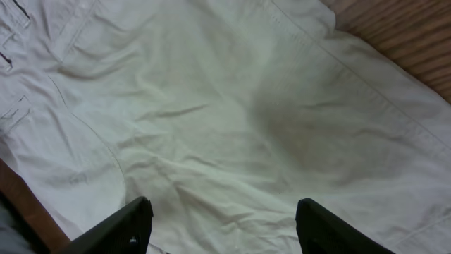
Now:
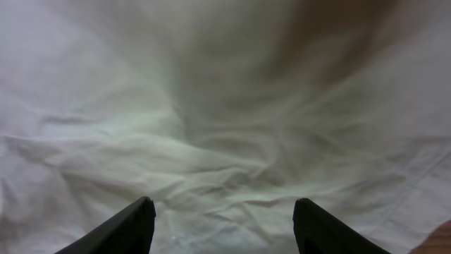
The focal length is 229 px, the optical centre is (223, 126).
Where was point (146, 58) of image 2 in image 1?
[172, 152]
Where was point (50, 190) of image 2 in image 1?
hidden
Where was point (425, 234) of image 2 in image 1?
hidden
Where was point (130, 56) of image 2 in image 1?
[165, 151]
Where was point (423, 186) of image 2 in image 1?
hidden
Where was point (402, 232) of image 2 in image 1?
hidden
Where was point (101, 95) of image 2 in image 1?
[152, 168]
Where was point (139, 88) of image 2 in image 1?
[169, 165]
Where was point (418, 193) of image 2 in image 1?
hidden
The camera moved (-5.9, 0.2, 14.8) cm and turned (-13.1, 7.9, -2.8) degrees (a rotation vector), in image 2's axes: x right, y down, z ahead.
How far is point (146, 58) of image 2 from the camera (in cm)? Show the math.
Same point in image 1: (172, 152)
Lens distortion: small
Without the rotation = (172, 152) rotated by (13.1, -7.9, 2.8) degrees = (137, 96)
Disparity in y = 96 - 58 = 38 px
Pixels from centre = 96 - 126 = -30 px
Depth = (focal length * move down - pixels from centre * move ahead) / disparity = (229 * 0.2 - (-30) * 14.8) / 38 = (45.8 - (-444)) / 38 = 489.8 / 38 = 12.9 cm
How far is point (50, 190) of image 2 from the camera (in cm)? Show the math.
Same point in image 1: hidden, so can't triangulate
Depth by eye: about 24.2 cm
